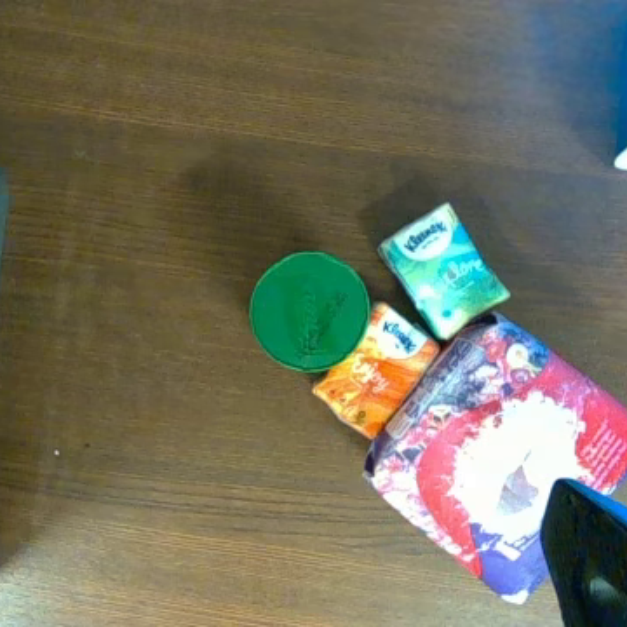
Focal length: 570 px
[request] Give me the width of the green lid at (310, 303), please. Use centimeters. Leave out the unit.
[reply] 6.4
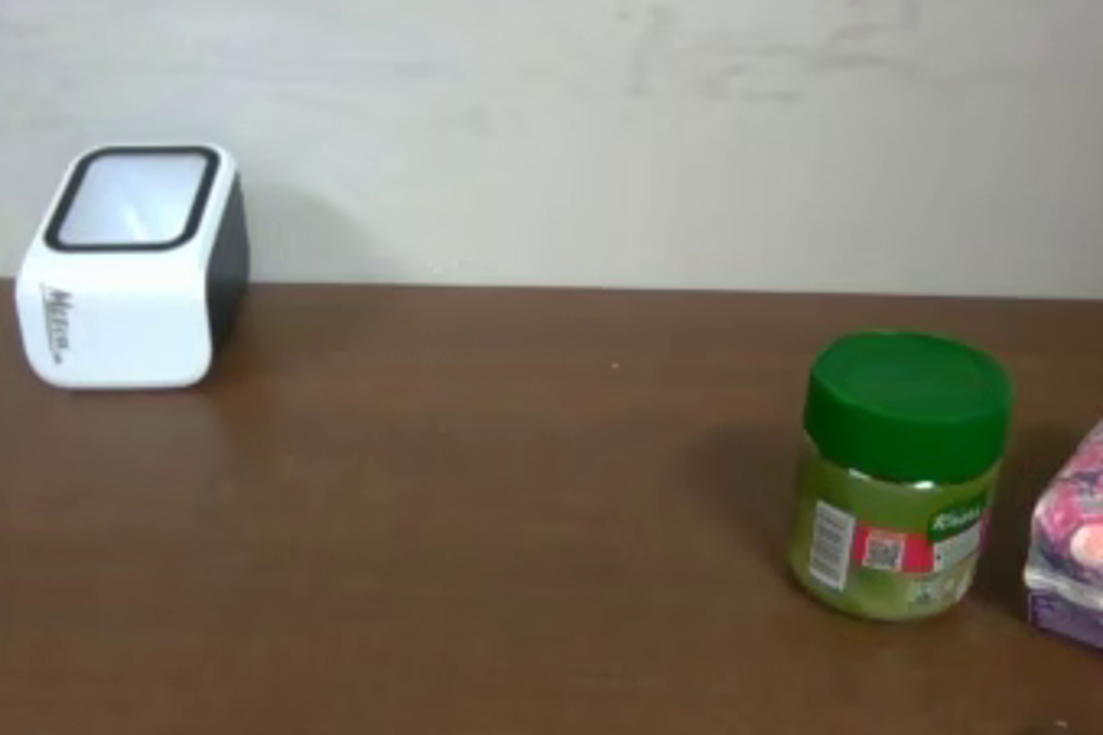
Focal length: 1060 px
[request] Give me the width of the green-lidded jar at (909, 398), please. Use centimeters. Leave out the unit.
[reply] 6.0
